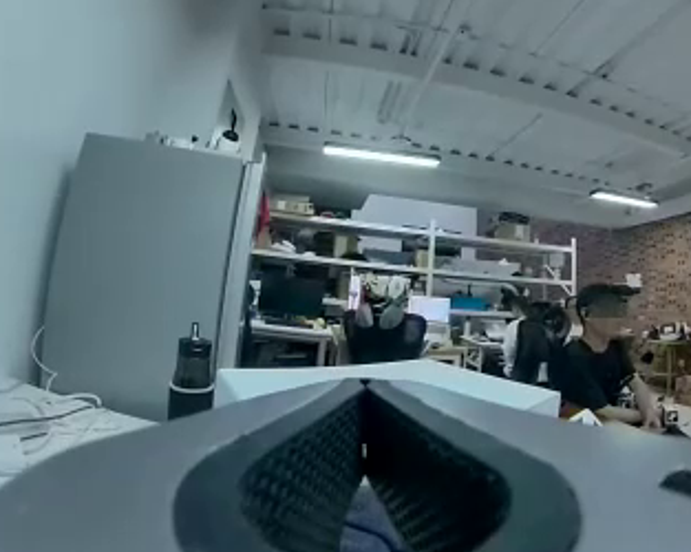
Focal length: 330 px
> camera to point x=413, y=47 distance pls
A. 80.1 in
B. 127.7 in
A
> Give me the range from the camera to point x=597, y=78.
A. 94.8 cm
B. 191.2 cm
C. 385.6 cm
B
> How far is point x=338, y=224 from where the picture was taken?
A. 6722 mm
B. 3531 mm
B
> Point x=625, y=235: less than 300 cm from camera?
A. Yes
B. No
B
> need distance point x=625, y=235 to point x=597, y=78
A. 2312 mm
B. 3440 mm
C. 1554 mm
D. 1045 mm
B
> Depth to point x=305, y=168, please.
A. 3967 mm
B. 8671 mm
A
